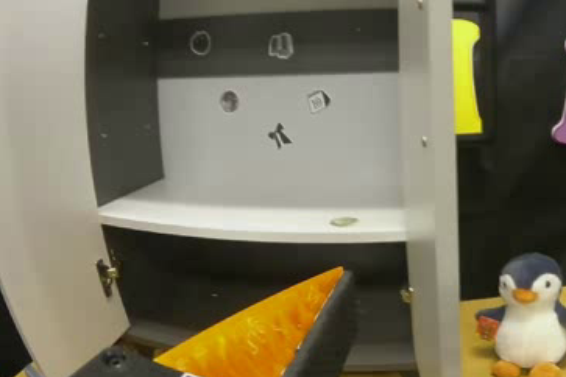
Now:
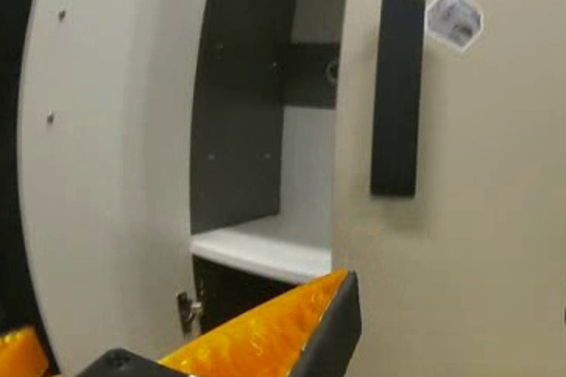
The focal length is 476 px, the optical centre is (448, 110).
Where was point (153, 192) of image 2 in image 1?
[65, 176]
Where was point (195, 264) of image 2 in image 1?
[105, 232]
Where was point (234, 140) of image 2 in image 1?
[120, 118]
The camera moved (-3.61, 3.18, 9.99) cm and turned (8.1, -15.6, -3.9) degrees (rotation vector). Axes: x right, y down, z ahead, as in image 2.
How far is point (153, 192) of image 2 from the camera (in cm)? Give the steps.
Match in image 1: (65, 176)
Lens distortion: too large to triangulate
Estimated depth ≈ 47.1 cm
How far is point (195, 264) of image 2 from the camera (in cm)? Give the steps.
Match in image 1: (105, 232)
Lens distortion: too large to triangulate
Estimated depth ≈ 53.8 cm
